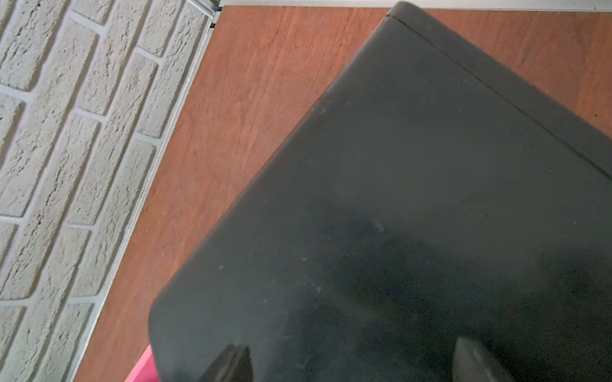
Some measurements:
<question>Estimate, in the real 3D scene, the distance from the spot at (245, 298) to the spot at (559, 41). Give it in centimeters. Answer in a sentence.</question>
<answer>In the real scene, the spot at (245, 298) and the spot at (559, 41) are separated by 29.7 centimetres, point to point.</answer>
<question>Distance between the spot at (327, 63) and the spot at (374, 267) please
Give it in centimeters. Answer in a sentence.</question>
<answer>The Euclidean distance from the spot at (327, 63) to the spot at (374, 267) measures 33.8 centimetres.</answer>
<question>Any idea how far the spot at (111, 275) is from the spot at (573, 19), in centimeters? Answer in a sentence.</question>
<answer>The real-world distance between the spot at (111, 275) and the spot at (573, 19) is approximately 72.3 centimetres.</answer>
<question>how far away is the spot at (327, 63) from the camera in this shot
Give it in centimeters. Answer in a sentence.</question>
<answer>The distance from the camera to the spot at (327, 63) comes out to 40.9 centimetres.</answer>
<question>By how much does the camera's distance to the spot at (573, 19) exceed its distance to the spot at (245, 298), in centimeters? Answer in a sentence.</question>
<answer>The spot at (573, 19) is farther from the camera than the spot at (245, 298) by 10.7 centimetres.</answer>
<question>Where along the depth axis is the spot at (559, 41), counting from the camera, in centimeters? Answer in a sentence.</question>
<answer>From where the picture was taken, the spot at (559, 41) is about 25.4 centimetres away.</answer>
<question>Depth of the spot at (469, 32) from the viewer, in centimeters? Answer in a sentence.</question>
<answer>Relative to the camera, the spot at (469, 32) sits at a depth of 30.5 centimetres.</answer>
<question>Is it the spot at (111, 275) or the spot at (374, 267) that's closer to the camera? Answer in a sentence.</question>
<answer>Of the spot at (111, 275) and the spot at (374, 267), nearest the camera position is the spot at (374, 267).</answer>
